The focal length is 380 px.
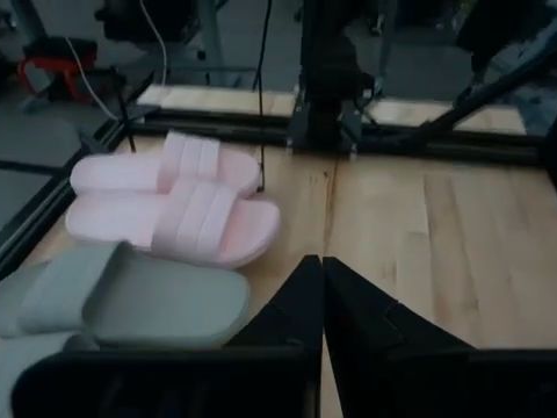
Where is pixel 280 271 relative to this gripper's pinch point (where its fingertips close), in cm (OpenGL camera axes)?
(-1.1, -5.8, -36.3)

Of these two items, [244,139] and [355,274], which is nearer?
[355,274]

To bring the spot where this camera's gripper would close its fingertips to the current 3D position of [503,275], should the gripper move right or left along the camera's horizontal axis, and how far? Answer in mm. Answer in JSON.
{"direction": "right", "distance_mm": 264}

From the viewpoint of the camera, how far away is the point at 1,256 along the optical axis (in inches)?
19.24

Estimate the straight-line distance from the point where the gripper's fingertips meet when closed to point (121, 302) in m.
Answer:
0.312

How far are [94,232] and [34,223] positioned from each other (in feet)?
0.540

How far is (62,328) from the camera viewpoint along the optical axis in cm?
31.9

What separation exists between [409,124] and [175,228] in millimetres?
488

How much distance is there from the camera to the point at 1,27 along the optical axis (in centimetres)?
303.6

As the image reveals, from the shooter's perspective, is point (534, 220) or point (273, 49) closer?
point (534, 220)

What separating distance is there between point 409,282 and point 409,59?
105.46 inches

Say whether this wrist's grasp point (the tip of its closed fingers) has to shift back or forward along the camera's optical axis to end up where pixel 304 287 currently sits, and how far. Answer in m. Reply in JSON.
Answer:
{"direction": "back", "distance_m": 0.026}

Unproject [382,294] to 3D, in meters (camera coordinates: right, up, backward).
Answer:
(0.022, -0.018, -0.080)

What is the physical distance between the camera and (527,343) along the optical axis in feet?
1.283

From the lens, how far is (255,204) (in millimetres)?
460

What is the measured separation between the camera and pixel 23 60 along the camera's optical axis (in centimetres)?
252.4

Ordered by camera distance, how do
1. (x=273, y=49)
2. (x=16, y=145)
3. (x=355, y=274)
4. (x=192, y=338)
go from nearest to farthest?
(x=355, y=274), (x=192, y=338), (x=16, y=145), (x=273, y=49)

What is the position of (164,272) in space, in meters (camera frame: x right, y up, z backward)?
(-0.118, -0.066, -0.392)

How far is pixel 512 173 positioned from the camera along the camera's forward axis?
589mm

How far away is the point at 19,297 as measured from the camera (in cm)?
36.7

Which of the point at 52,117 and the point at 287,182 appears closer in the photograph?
the point at 287,182

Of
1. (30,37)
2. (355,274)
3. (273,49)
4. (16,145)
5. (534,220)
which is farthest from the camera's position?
(273,49)

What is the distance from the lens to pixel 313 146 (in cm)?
63.0

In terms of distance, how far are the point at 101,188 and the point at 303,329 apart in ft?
1.585

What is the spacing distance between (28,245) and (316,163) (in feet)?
1.425

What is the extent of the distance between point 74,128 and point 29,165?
0.373 m

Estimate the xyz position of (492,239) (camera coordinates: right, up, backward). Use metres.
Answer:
(0.287, -0.041, -0.493)
